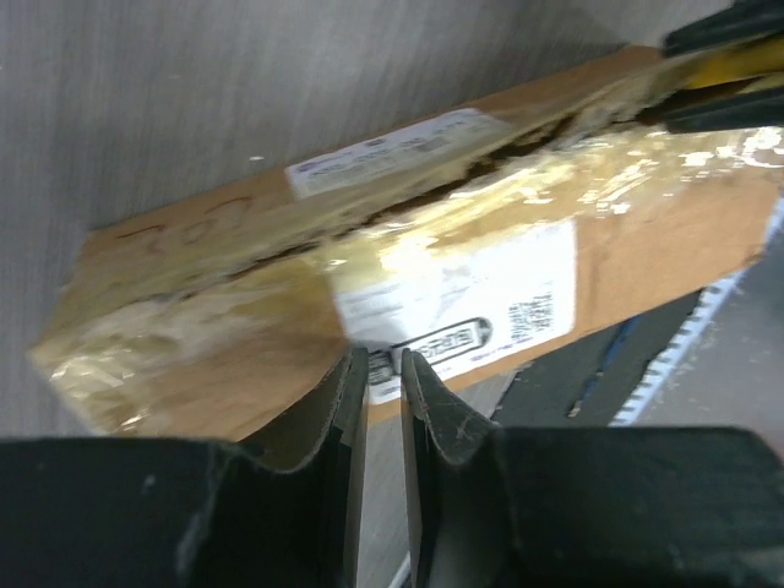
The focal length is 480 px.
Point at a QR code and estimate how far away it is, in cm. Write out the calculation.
Position in the image: (532, 317)
Opposite edges: (511, 326), (554, 309)
Apparent size = sqrt((554 - 511)^2 + (326 - 309)^2) = 46 px
Physical size: about 1.6 cm
Depth = focal length * physical size / apparent size = 480 * 1.6 / 46 = 16.7 cm
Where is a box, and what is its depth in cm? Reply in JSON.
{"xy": [480, 235], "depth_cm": 13.9}
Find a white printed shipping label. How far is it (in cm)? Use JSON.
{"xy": [496, 300], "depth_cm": 15.1}
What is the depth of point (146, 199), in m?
0.174
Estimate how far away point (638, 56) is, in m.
0.185
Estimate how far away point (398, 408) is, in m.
0.162
